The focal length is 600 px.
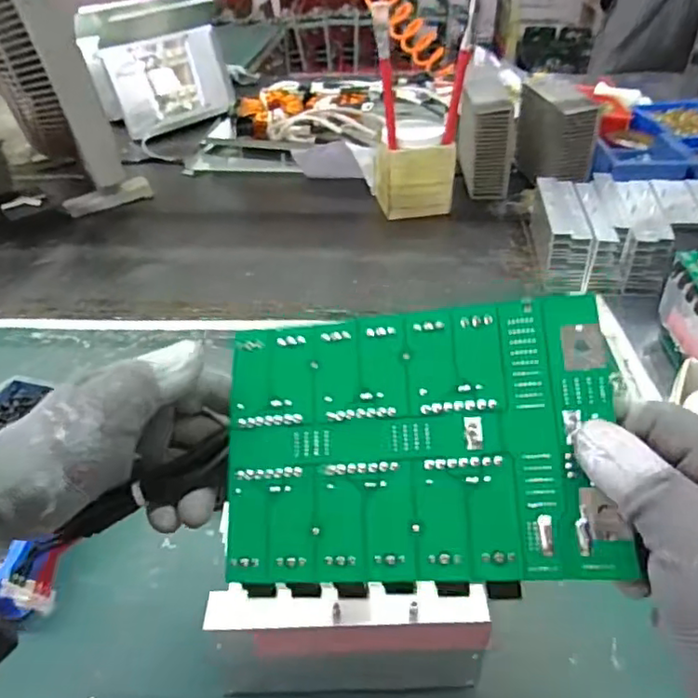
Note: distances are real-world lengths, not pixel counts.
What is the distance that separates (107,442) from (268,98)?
105.2 centimetres

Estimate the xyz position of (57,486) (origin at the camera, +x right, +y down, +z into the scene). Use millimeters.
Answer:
(-128, 60, 261)

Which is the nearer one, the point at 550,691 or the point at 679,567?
the point at 679,567

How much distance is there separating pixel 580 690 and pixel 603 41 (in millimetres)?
1643

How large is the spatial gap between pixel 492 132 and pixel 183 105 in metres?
0.792

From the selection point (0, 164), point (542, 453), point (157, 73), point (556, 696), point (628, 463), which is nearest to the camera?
point (628, 463)

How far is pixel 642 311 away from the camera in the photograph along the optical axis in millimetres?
729

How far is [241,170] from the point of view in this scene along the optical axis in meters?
1.128

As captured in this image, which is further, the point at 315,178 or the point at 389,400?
the point at 315,178

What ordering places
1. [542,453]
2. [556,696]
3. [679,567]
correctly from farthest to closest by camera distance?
[556,696], [542,453], [679,567]

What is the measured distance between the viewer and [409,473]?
0.271 metres

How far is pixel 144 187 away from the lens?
3.372 feet

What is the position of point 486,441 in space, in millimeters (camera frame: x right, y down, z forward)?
(61, 41, 266)

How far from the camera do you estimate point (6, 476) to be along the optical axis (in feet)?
0.848

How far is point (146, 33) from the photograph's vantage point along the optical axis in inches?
51.79

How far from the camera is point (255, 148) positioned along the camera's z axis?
1222 mm

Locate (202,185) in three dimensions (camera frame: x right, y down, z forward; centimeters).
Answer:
(-27.2, -30.3, 110.4)

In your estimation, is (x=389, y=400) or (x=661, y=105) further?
(x=661, y=105)

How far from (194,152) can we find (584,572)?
3.732 ft

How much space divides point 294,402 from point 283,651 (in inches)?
6.97

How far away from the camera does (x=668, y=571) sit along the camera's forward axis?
0.217m

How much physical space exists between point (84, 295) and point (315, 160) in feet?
1.518

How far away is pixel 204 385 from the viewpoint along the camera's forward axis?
318 millimetres
